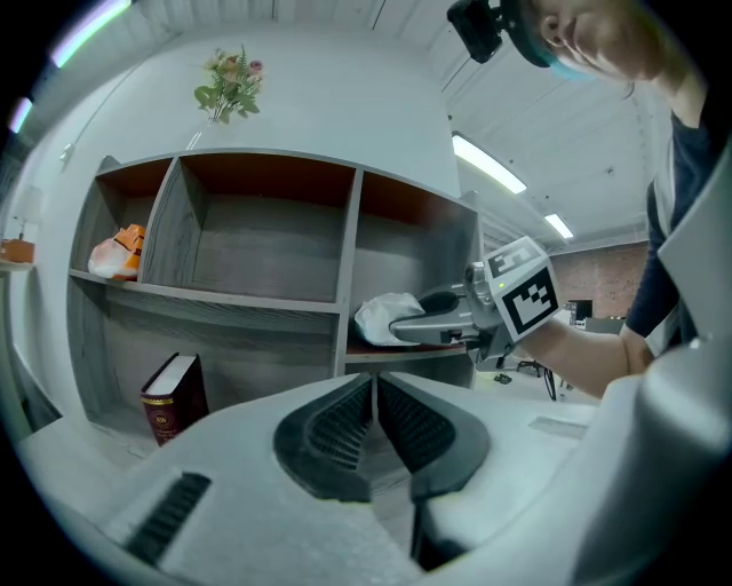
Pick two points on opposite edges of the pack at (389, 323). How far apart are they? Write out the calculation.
True span: about 7.2 cm
Opposite edges: (389, 292), (389, 346)
Apparent span = 346 - 292 = 54 px
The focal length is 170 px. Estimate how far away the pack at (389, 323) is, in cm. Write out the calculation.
Distance = focal length * true span / apparent span = 170 * 7.2 / 54 = 22.7 cm
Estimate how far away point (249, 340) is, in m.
0.286
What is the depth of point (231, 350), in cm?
27.3
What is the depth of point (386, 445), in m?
0.342
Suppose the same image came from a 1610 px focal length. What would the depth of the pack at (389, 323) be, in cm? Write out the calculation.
Distance = focal length * true span / apparent span = 1610 * 7.2 / 54 = 214.7 cm
